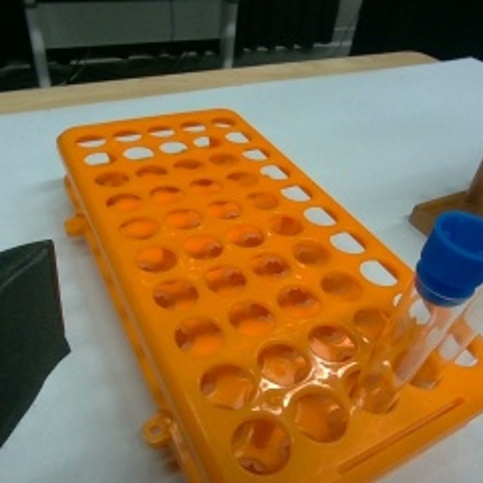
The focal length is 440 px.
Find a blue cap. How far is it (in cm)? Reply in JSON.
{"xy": [465, 246], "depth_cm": 10.1}
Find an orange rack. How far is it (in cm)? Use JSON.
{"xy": [256, 282], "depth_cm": 18.6}
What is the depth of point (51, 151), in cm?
34.0
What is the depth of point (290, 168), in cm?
26.2
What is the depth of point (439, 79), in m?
0.556
